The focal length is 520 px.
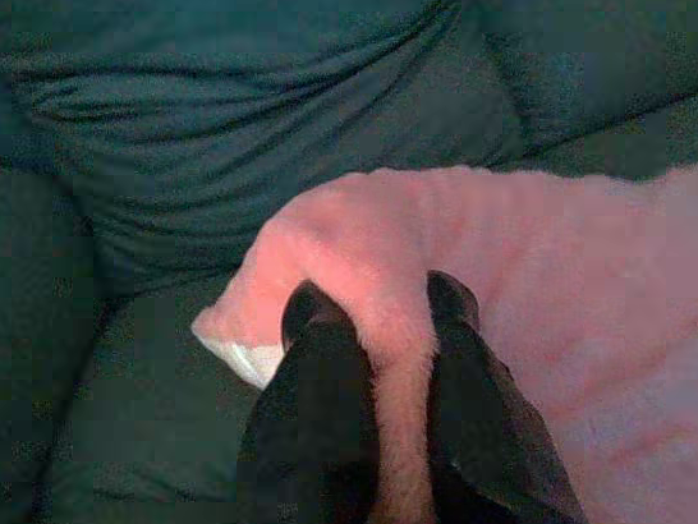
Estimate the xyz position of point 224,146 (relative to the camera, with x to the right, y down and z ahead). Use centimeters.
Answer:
(-11.8, -10.9, 49.3)

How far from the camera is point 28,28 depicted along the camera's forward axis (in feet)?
1.538

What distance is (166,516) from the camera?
28.6 centimetres

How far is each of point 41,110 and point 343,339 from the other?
54.1 centimetres

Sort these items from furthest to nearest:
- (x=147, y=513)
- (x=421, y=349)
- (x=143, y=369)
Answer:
(x=143, y=369) > (x=147, y=513) > (x=421, y=349)

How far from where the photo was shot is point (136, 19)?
461mm

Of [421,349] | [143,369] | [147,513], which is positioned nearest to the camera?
[421,349]

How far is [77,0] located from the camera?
1.490ft

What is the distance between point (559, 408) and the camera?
8.8cm

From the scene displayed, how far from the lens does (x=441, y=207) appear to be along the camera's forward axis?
125mm

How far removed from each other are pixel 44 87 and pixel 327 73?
0.267 meters

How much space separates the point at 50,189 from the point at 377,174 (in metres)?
0.475

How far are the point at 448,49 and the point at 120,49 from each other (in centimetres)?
32.5

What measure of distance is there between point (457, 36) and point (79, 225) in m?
0.435

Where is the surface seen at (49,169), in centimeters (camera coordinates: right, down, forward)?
(-30.3, -9.4, 52.2)

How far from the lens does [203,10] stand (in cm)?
46.6

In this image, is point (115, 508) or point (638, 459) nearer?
point (638, 459)

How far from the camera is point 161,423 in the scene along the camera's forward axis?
338mm

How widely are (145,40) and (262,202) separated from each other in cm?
17.6

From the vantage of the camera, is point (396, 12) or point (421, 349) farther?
point (396, 12)

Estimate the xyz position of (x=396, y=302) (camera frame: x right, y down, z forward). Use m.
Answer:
(0.007, 0.006, 0.075)

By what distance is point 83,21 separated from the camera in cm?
46.0
